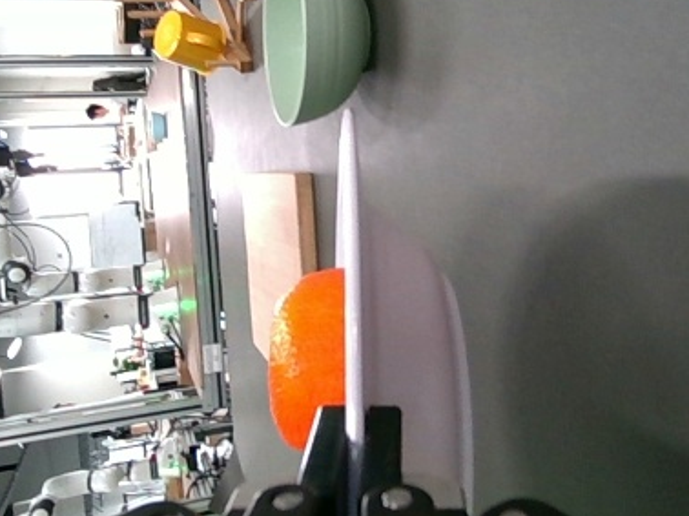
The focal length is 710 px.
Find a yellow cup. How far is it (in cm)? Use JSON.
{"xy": [186, 41], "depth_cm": 90.2}
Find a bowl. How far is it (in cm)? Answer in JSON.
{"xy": [316, 19], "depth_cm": 44.3}
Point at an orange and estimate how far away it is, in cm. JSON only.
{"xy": [307, 341], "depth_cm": 20.9}
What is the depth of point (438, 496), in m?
0.136
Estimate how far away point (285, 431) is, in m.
0.217
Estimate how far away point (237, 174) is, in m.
1.079
